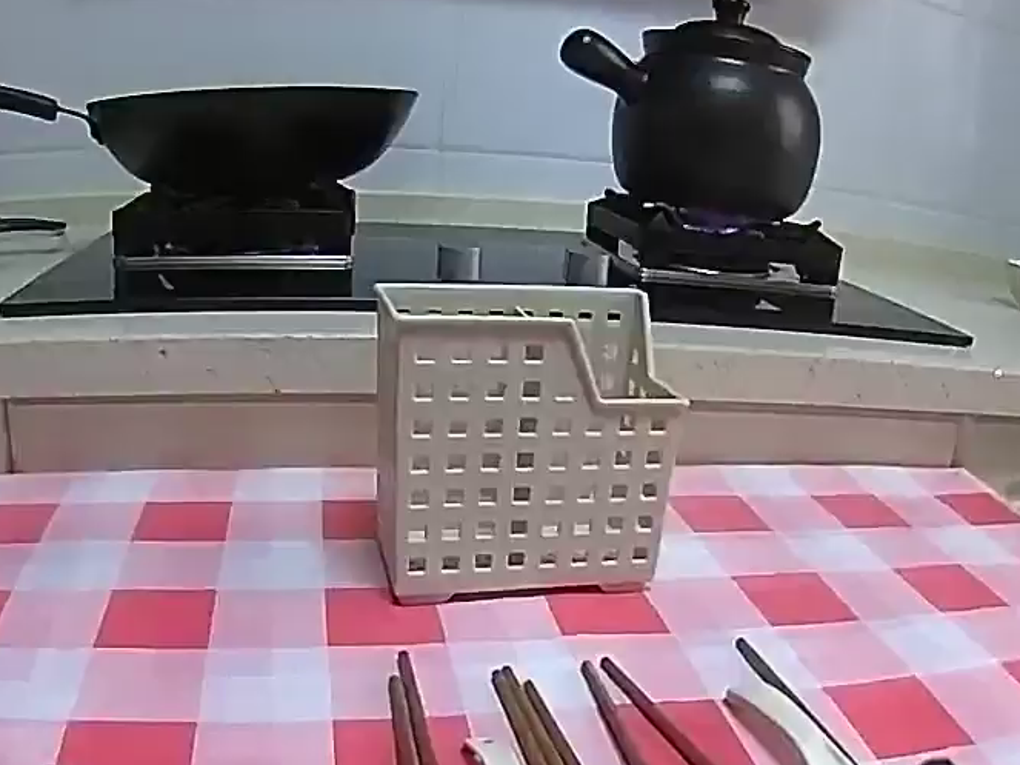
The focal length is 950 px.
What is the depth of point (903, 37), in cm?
114.5
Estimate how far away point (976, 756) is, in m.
0.38
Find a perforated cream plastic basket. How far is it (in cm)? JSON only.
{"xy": [523, 417], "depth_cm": 45.2}
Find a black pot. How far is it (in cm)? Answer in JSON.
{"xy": [713, 117], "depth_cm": 80.4}
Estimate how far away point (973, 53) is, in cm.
116.5
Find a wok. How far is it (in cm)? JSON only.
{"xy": [191, 139], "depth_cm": 71.3}
